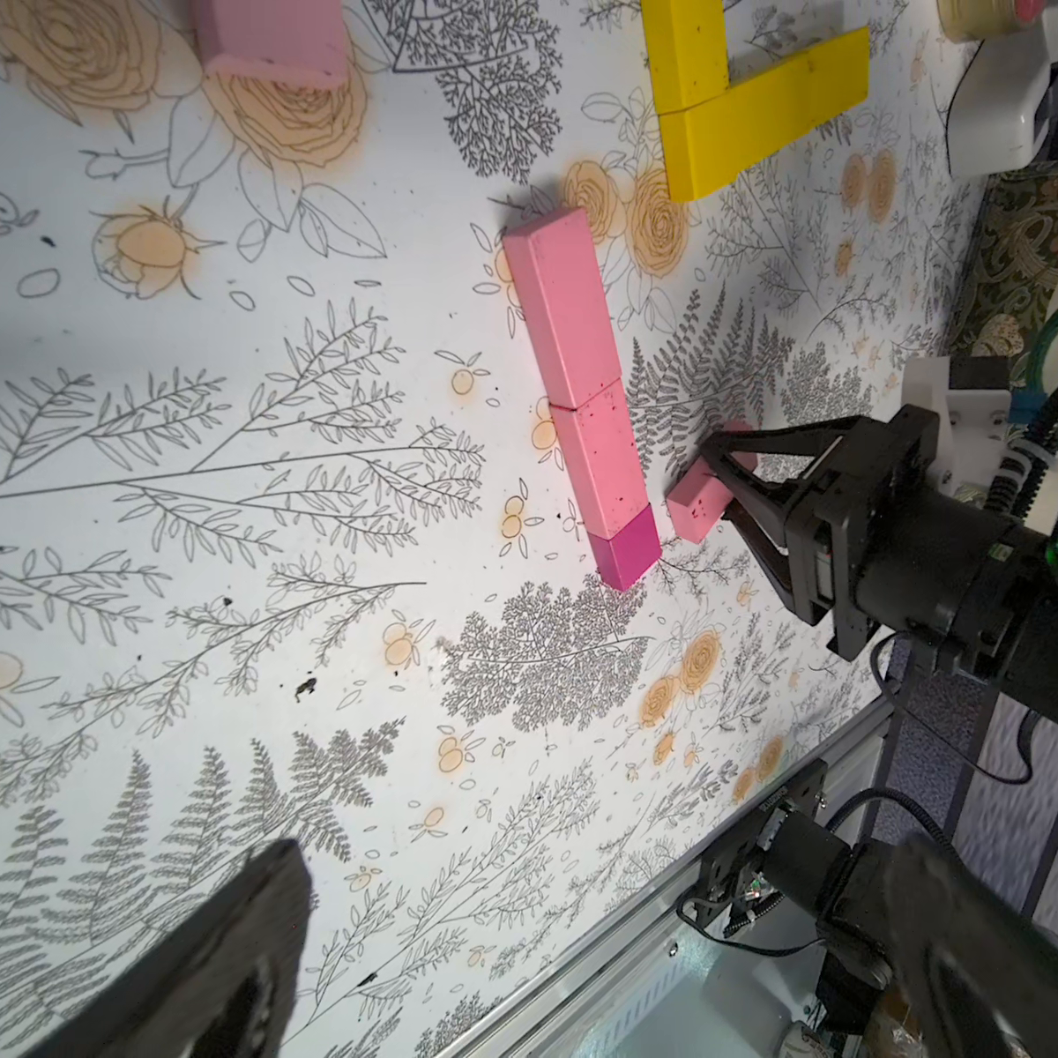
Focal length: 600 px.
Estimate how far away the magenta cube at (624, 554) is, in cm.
28.2
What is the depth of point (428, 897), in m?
0.261
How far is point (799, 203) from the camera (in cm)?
31.8
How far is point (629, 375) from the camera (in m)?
0.263
